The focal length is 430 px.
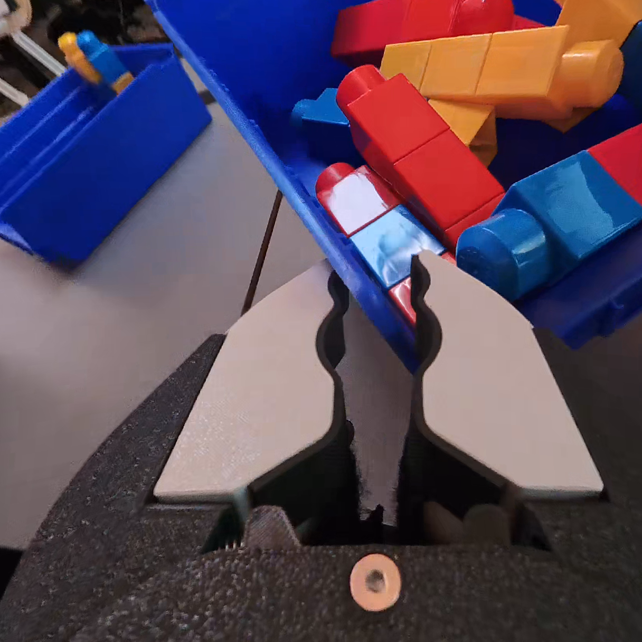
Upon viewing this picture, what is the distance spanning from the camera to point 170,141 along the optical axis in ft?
1.883

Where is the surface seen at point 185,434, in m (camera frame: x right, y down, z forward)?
(-0.022, 0.019, 0.078)

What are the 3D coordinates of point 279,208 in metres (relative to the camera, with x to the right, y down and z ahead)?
(-0.041, -0.123, 0.456)

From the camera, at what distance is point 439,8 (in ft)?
0.716

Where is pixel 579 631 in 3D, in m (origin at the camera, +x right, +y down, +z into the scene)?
(0.028, 0.033, 0.045)

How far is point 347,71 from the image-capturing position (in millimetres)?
314

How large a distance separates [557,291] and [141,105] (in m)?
0.552

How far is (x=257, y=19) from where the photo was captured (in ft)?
0.909

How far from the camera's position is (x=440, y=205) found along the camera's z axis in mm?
166

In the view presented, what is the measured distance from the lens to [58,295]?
1.777ft

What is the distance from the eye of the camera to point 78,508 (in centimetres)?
7.0

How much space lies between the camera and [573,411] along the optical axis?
0.234ft

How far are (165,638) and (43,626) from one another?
0.056 ft

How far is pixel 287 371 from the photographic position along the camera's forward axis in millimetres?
87
